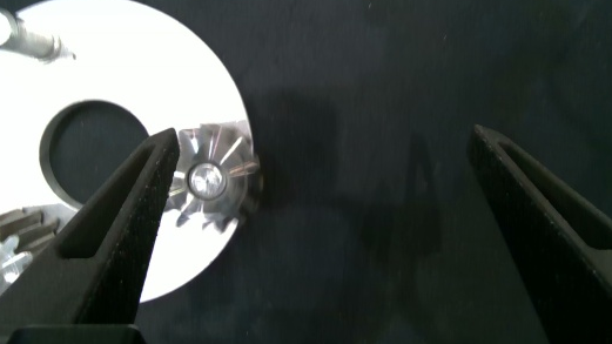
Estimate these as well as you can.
Input: Find the distance between the surface at x=52, y=254 and the surface at x=571, y=324. No need to be exact.
Output: 4 inches
Input: In this picture, how far from the camera is the surface at x=52, y=254? No need to be exact.
Output: 3 inches
Input: Check the photo: how much farther is the surface at x=46, y=123 than the surface at x=571, y=324? No need to be exact.
Output: 3 inches
Input: Compute the depth of the surface at x=461, y=269 in camera coordinates. No need to be exact.
Output: 8 inches
Input: The surface at x=448, y=129 — depth? No need to be exact.
Output: 7 inches
Input: How far is the surface at x=261, y=143 to the surface at x=224, y=36? No need to be exact.
Output: 2 inches
